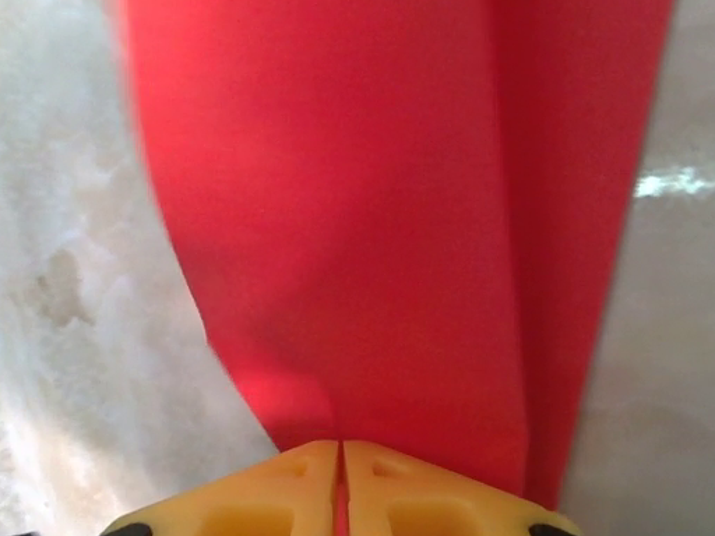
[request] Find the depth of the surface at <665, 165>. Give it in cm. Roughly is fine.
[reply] Somewhere near 7cm.
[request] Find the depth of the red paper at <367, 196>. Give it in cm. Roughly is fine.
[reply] Looks like 9cm.
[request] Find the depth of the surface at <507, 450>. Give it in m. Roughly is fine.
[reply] The camera is 0.08m from the surface at <507, 450>.
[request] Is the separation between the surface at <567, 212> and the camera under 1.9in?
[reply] no
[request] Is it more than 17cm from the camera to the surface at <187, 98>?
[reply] no
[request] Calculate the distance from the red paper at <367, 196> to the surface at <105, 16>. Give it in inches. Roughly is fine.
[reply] The distance is about 4in.
